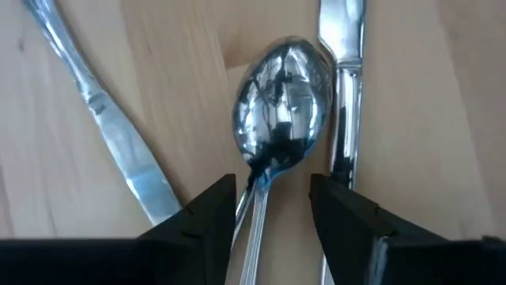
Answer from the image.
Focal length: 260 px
What does the arm have to do, in the gripper's frame, to bring its fingertips to the handle at (77,68)? Reply in plain English. Reaching the handle at (77,68) means the fingers travel 10.3 cm to the left, 4.5 cm up and 4.4 cm forward.
how far do the fingers have to go forward to get to the knife at (148,184)
Reply in plain English. Ignoring sideways offset, the knife at (148,184) is ahead of the fingertips along the gripper's axis by 1.3 cm.
Depth estimate for the utensil at (281,108), please. Reply in plain English. Looking through the camera, the utensil at (281,108) is about 9.0 cm away.
Estimate the left/right move needed to align the gripper with the knife at (148,184). Reply in plain English. The horizontal offset in the image from the tool tip to the knife at (148,184) is 6.1 cm to the left.
If I want the jaws centered on the utensil at (281,108) vertically in the wrist view, how far up or down do I go? Reply in plain English. In the gripper's frame, the utensil at (281,108) sits relative to its pointing line, up or down, at 3.5 cm up.
